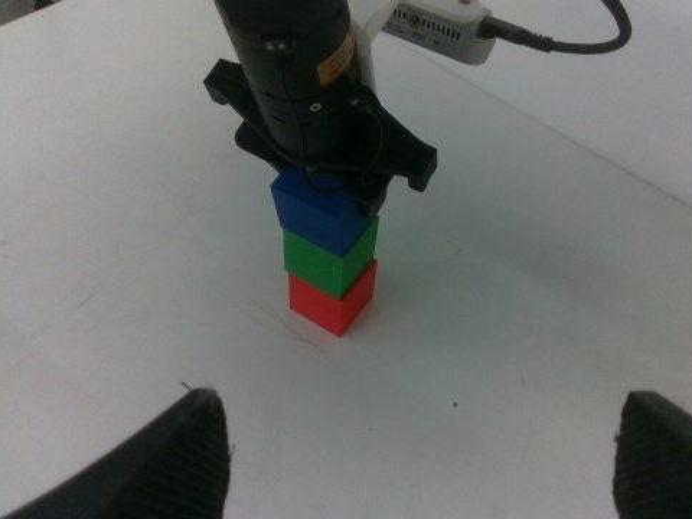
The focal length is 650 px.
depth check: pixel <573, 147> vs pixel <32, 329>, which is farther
My answer is pixel <573, 147>.
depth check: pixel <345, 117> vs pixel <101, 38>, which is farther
My answer is pixel <101, 38>.
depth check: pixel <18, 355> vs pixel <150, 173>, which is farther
My answer is pixel <150, 173>.
